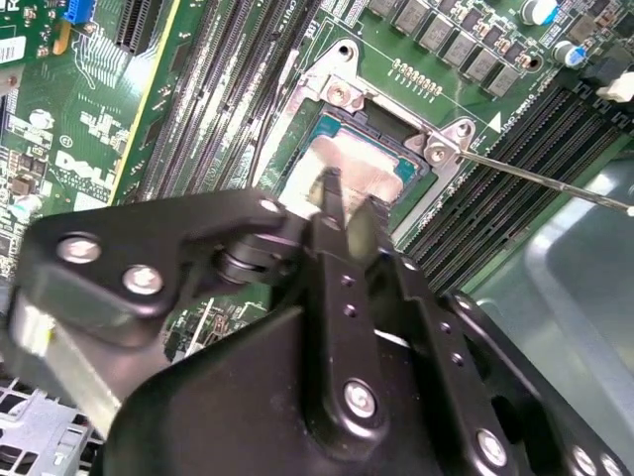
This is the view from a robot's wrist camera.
How much distance separates the camera from the spot at <491, 348>, in centimetres? A rough figure will do. Answer: 10 centimeters.
Please tell me the depth of the spot at <449, 179> as seen from the camera. I need it in centimetres. A rough figure will do. Answer: 17 centimeters.
Which one's nearer, the spot at <293, 61> or the spot at <94, 274>? Answer: The spot at <94, 274>.
Please determine whether the spot at <473, 151> is closer to the camera than the spot at <569, 30>. Answer: Nope.
